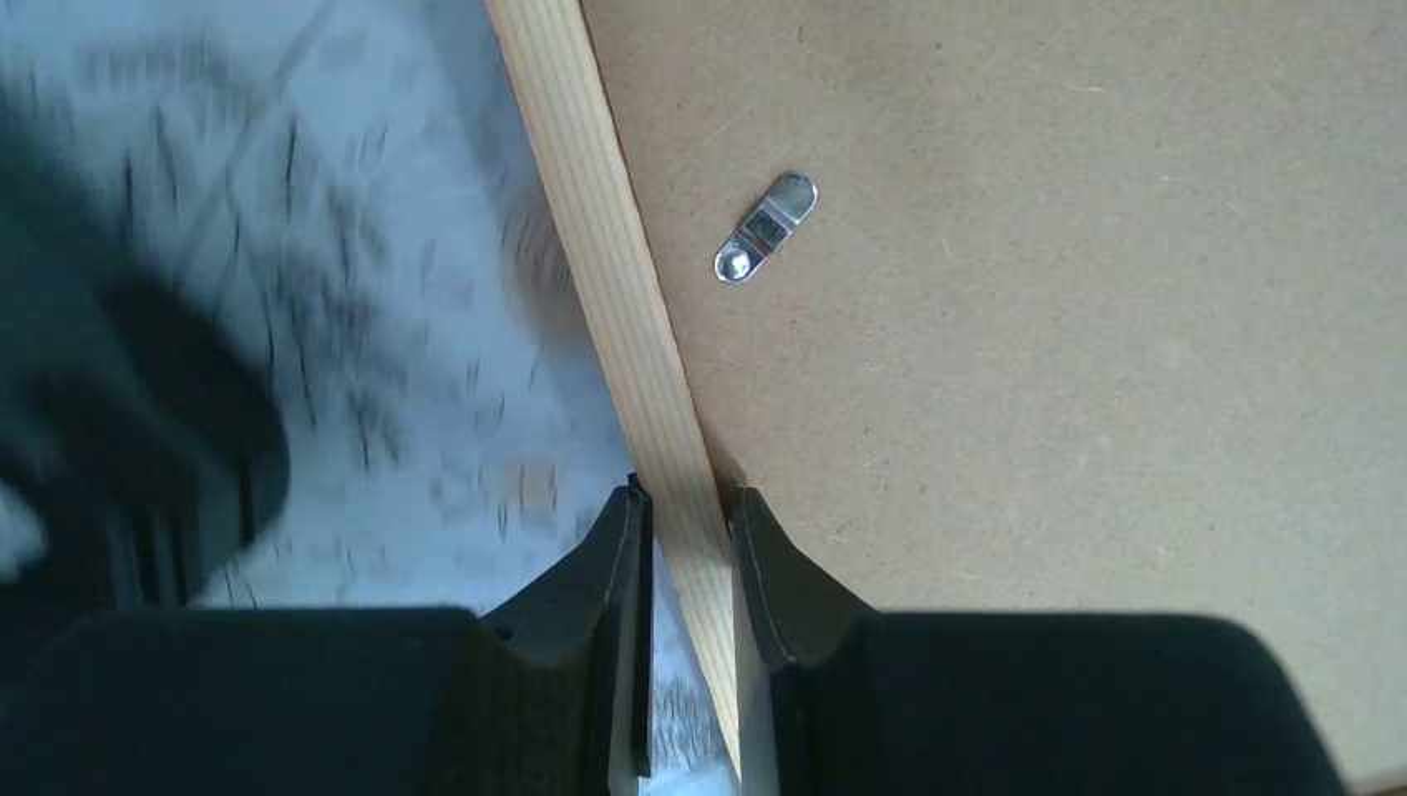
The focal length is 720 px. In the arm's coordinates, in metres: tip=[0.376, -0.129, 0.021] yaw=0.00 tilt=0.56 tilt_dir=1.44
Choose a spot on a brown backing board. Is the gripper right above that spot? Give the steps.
Brown backing board: at (1047, 380)
Going straight down, the gripper lands at: (696, 495)
Offset right in the image ≈ 0.074 m
Offset up in the image ≈ 0.023 m
Image right, in the arm's axes = (cos(yaw), sin(yaw)) = (cos(0.00), sin(0.00)) = (1.000, 0.000)
Image up, in the arm's axes = (-sin(yaw), cos(yaw)) = (0.000, 1.000)
Move = offset right * image right + offset up * image up = 0.074 * (1.000, 0.000) + 0.023 * (0.000, 1.000) = (0.074, 0.023) m
New position = tip + move = (0.376, -0.129) + (0.074, 0.023) = (0.450, -0.106) m
Length of the move = sqrt(0.074^2 + 0.023^2) = 0.077 m
Lined up (within 0.02 m)? 0.077 >= 0.02, so no
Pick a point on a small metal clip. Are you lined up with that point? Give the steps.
Small metal clip: at (783, 208)
Going straight down, the gripper lands at: (696, 495)
Offset right in the image ≈ 0.017 m
Offset up in the image ≈ 0.058 m
Image right, in the arm's axes = (cos(yaw), sin(yaw)) = (cos(0.00), sin(0.00)) = (1.000, 0.000)
Image up, in the arm's axes = (-sin(yaw), cos(yaw)) = (0.000, 1.000)
Move = offset right * image right + offset up * image up = 0.017 * (1.000, 0.000) + 0.058 * (0.000, 1.000) = (0.017, 0.058) m
New position = tip + move = (0.376, -0.129) + (0.017, 0.058) = (0.393, -0.071) m
Length of the move = sqrt(0.017^2 + 0.058^2) = 0.060 m
Lined up (within 0.02 m)? 0.060 >= 0.02, so no
